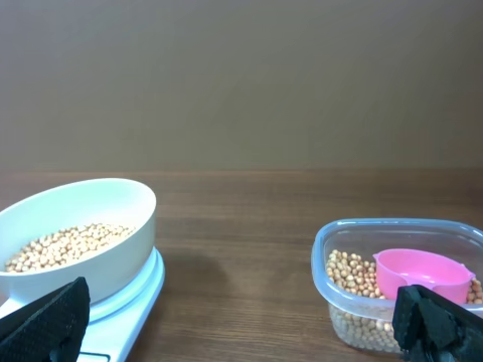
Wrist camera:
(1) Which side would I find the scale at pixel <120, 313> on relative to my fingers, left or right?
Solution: left
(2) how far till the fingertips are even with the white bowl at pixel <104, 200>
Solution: about 276mm
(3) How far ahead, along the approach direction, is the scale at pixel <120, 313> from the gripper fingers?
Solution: about 152mm
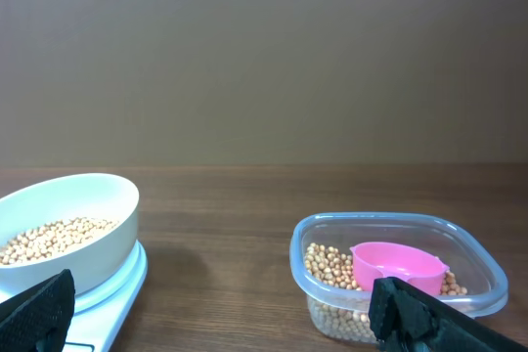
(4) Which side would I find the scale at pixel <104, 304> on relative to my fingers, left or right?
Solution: left
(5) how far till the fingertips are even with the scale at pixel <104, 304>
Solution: about 152mm
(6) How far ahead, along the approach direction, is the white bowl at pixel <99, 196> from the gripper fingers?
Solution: about 276mm
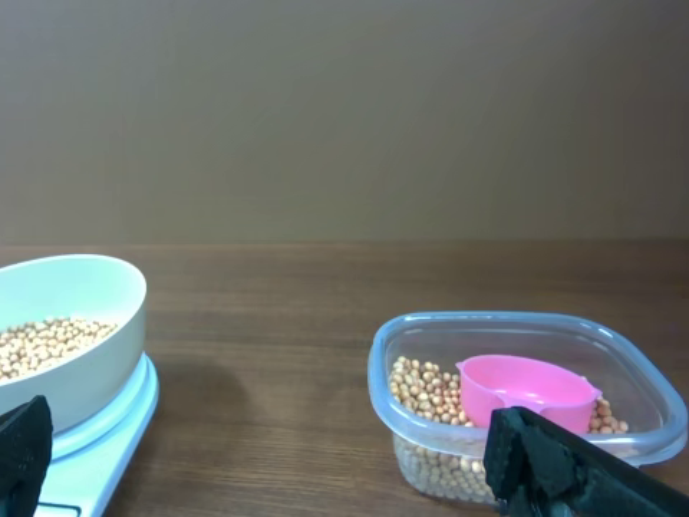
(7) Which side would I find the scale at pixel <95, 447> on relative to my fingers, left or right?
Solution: left
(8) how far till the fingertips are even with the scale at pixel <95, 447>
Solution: about 152mm
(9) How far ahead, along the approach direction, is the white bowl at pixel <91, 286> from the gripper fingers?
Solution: about 275mm
